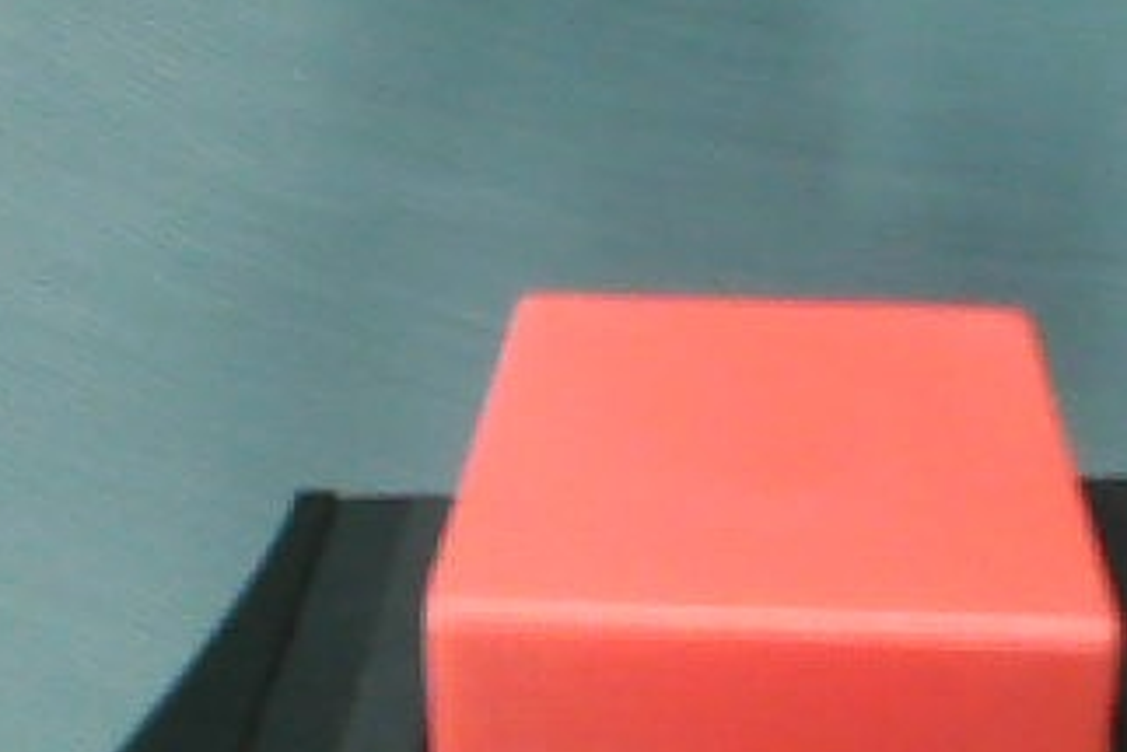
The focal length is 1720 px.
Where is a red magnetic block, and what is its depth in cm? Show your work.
Location: (778, 638)
Edges: (428, 664), (1114, 664)
Apparent size = 1114 - 428 = 686 px
Actual size ≈ 3.4 cm
Distance from the camera = focal length * actual size / apparent size = 1720 * 3.4 / 686 = 8.5 cm
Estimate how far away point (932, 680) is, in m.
0.085
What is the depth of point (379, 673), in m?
0.093
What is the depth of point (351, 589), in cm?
9.9
